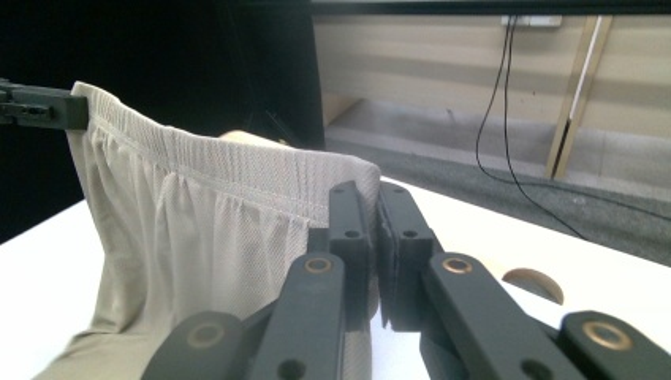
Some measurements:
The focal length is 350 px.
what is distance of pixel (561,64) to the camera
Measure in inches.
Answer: 44
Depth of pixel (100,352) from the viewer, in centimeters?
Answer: 29
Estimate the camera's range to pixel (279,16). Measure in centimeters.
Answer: 116
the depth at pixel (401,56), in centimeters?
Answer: 143
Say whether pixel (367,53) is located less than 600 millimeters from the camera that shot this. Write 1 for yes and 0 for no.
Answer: 0
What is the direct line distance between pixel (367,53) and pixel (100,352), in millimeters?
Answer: 1460
